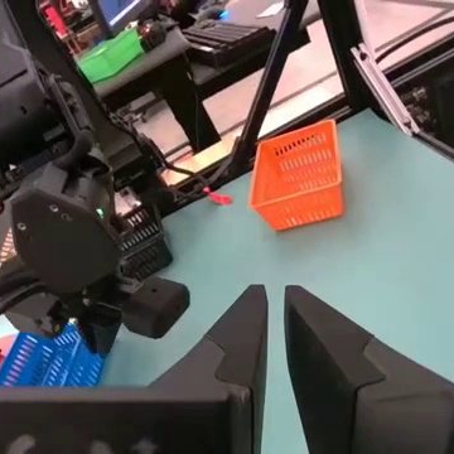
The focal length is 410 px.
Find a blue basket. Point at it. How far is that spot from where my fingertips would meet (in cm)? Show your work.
Where the fingertips would meet: pixel (276, 302), depth ≈ 11.0 cm
Blue basket: pixel (46, 361), depth ≈ 49.6 cm
Forward = object depth − fingertip depth = 49.6 − 11.0 = 38.6 cm
Right of the fingertips ≈ -24.5 cm
Down from the fingertips ≈ 14.0 cm
Distance = √(forward² + right² + down²) = √(38.6² + (-24.5)² + 14.0²) = 47.8 cm
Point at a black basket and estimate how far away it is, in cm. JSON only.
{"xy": [146, 252], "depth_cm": 54.4}
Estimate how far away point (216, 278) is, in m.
0.50
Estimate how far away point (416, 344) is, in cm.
33.6
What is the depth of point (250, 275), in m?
0.48
